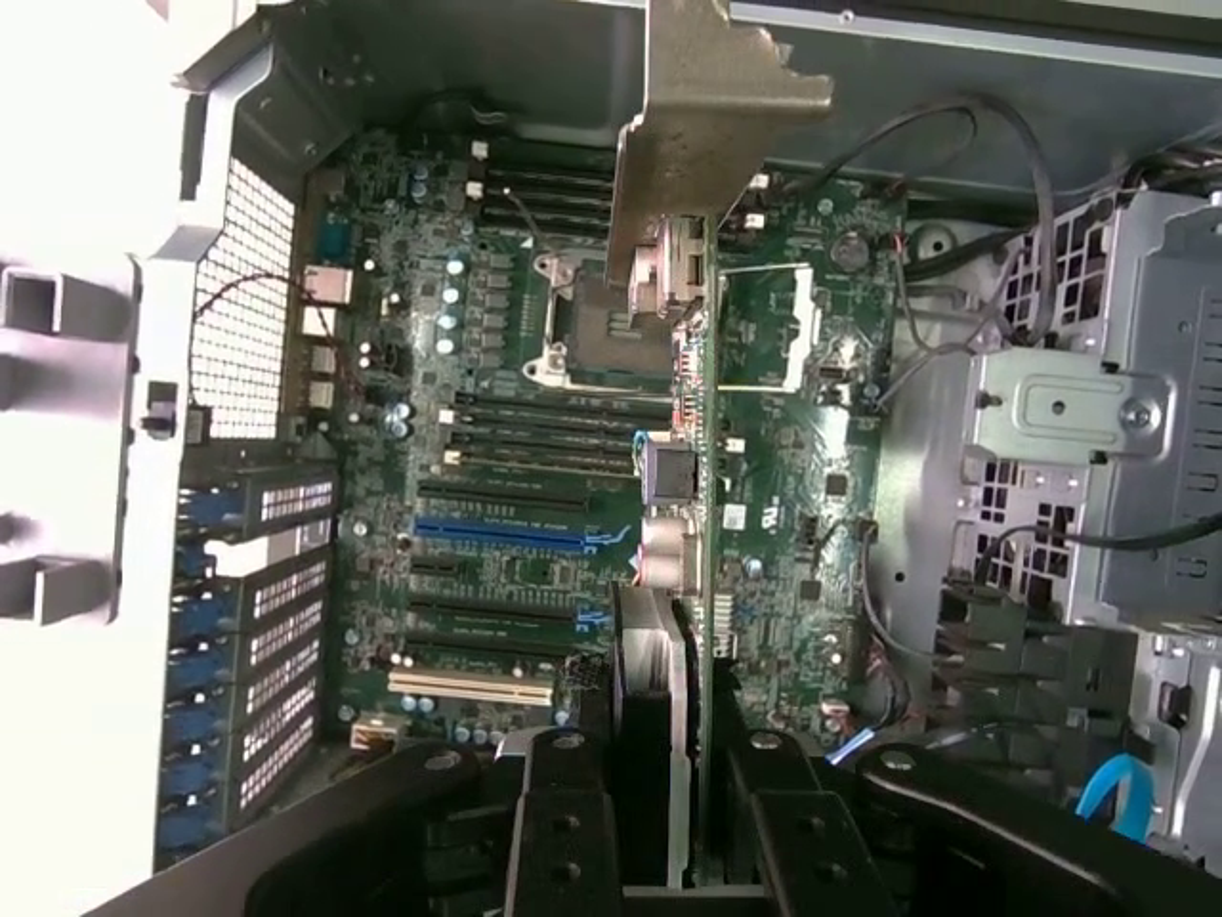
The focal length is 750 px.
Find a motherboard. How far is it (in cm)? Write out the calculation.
Pixel: (489, 392)
Endpoints: (317, 436), (873, 476)
Apparent size = √((873 - 317)² + (476 - 436)²) = 557 px
Actual size ≈ 29.7 cm
Depth = focal length · actual size / apparent size = 750 · 29.7 / 557 = 40.0 cm
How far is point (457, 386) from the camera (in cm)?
39.7
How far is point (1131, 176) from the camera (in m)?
0.356
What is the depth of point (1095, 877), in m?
0.077
